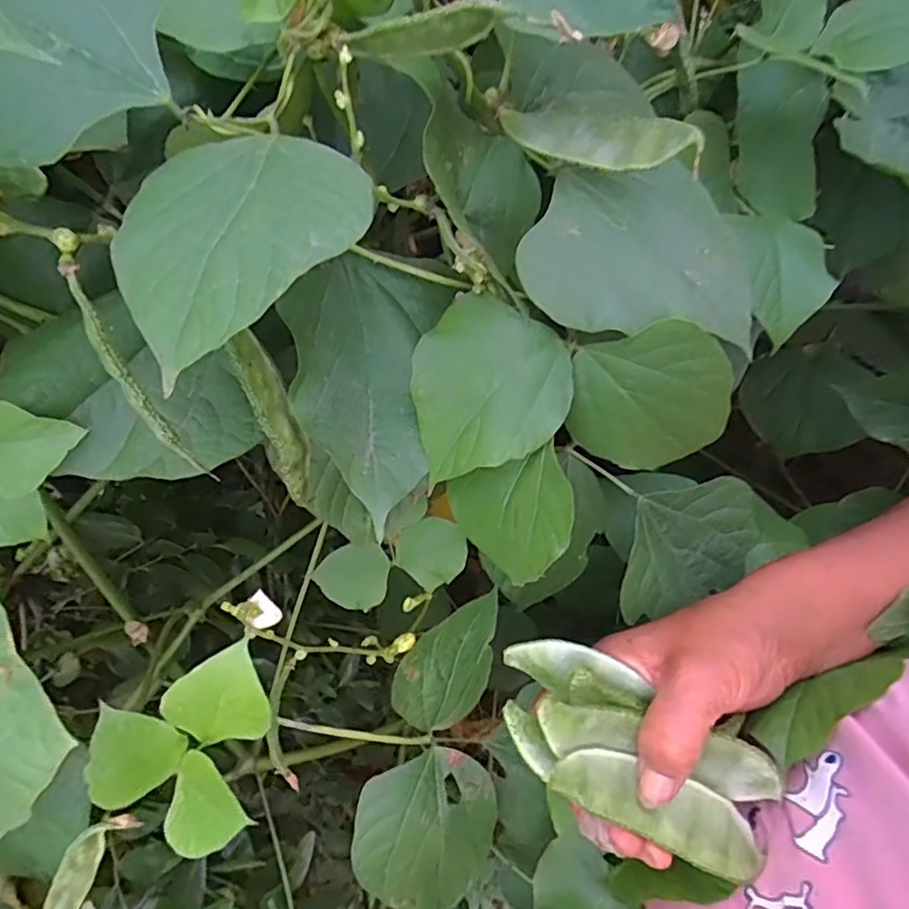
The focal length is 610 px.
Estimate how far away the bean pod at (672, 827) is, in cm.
26.5
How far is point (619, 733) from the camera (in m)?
0.261
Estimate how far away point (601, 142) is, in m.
0.186
